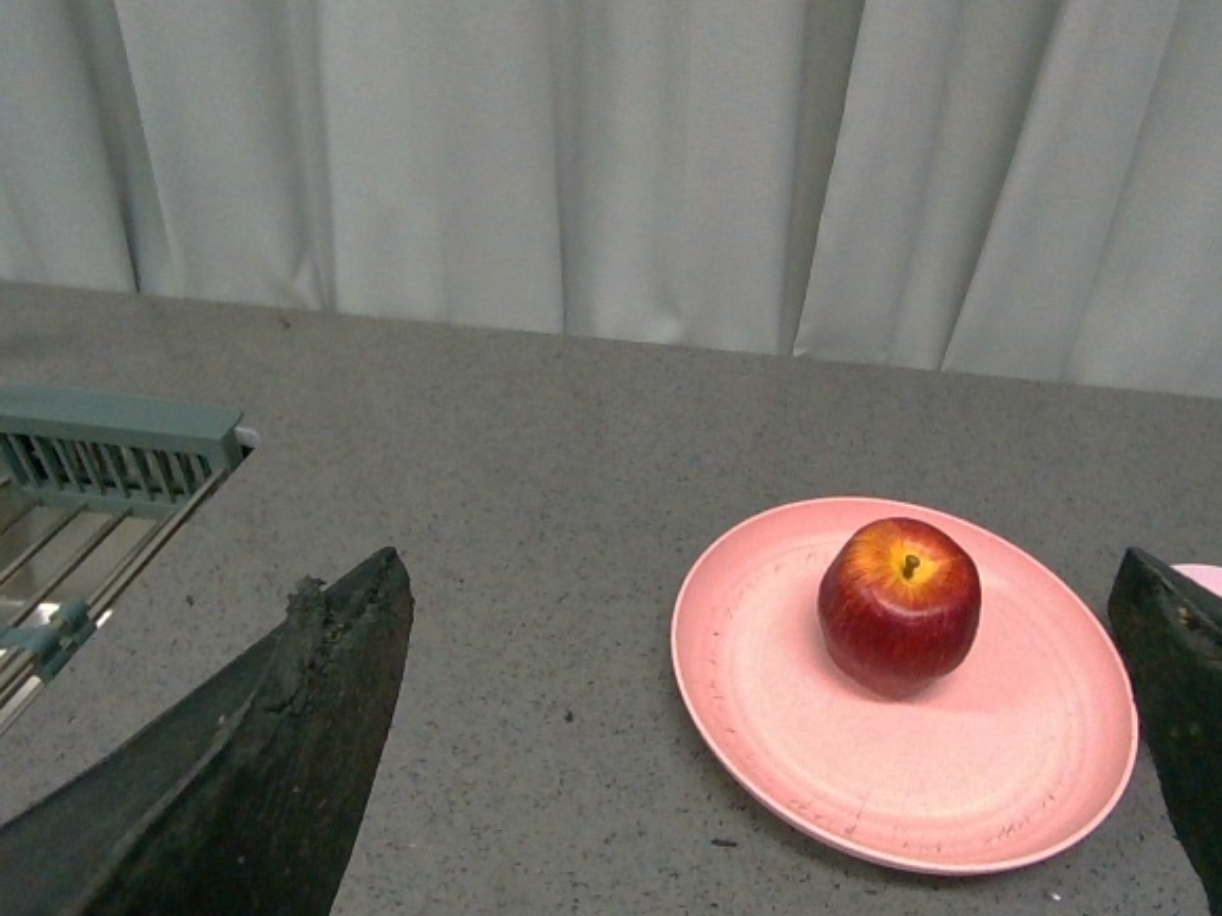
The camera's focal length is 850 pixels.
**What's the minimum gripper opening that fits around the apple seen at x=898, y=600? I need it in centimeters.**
8.2 cm

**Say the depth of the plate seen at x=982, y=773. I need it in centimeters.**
39.5 cm

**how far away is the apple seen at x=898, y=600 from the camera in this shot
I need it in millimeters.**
391 mm

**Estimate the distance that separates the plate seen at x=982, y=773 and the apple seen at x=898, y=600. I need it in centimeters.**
9.3 cm

